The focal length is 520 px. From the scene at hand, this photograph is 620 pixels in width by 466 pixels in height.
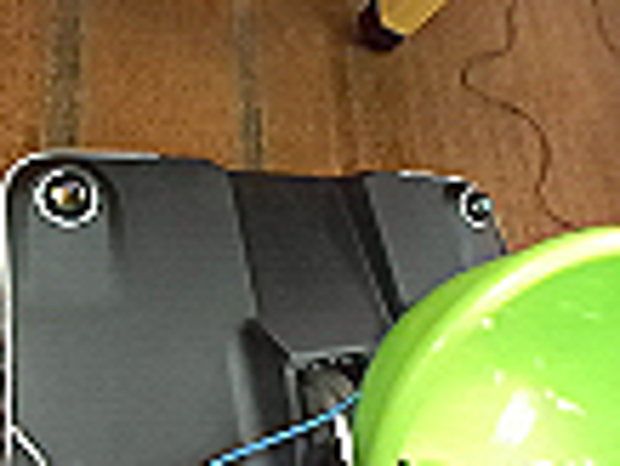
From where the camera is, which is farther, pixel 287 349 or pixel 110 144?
pixel 110 144

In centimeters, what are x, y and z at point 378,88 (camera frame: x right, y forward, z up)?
(14.6, 115.8, 31.8)

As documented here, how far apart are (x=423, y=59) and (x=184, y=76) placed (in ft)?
2.060

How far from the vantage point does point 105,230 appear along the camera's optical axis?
0.457 metres

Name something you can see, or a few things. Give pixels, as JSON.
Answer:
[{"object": "thin dark cable", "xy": [526, 110]}, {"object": "glossy lime-green round plastic bowl", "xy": [560, 366]}]

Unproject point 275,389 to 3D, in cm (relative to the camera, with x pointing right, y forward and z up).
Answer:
(-3.2, 46.4, -14.2)

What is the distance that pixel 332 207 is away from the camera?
0.636 metres

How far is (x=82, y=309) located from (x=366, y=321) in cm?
30.0

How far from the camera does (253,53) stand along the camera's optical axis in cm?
99.4

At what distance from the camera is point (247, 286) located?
0.511 metres

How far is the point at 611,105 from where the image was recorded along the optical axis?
1.724m

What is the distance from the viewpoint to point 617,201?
1.587 metres

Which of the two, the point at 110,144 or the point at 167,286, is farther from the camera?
the point at 110,144

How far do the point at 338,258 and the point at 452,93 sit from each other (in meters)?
0.839

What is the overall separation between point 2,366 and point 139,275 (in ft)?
0.440

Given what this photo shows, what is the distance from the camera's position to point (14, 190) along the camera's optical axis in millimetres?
438

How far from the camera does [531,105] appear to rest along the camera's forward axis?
58.00 inches

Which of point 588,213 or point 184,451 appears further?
point 588,213
